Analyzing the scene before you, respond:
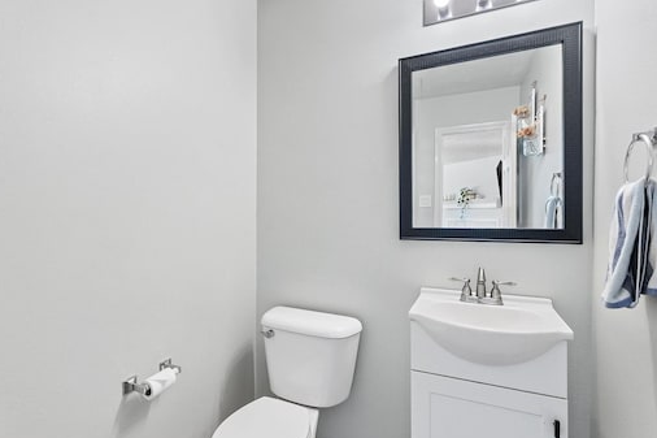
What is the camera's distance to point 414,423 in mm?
1328

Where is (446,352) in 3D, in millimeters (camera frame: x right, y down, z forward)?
(418, 478, 1274)

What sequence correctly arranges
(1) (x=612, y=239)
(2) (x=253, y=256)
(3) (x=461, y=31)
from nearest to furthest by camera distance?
(1) (x=612, y=239)
(3) (x=461, y=31)
(2) (x=253, y=256)

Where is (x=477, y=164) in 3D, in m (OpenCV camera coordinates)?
(0.63, -0.23, 1.51)

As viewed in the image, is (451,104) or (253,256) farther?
(253,256)

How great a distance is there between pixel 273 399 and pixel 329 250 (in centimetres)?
72

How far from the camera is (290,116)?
1.83 metres

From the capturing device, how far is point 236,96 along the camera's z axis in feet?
5.71

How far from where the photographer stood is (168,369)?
4.23 feet

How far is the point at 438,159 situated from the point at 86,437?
1.64m

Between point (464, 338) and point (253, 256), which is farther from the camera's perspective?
point (253, 256)

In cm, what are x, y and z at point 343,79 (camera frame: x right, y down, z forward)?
(7, -68, 171)

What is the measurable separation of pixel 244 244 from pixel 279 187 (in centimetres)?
36

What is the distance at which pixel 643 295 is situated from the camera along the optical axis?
3.10 ft

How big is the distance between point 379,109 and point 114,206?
1177mm

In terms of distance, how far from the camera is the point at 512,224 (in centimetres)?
145

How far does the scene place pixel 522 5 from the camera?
1.40 m

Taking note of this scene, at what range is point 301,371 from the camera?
159 cm

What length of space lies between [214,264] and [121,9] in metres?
1.05

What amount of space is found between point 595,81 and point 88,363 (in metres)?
2.01

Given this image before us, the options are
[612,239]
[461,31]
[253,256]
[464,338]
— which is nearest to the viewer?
[612,239]

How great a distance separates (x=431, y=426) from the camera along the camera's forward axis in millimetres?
1309

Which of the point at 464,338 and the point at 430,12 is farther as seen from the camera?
the point at 430,12
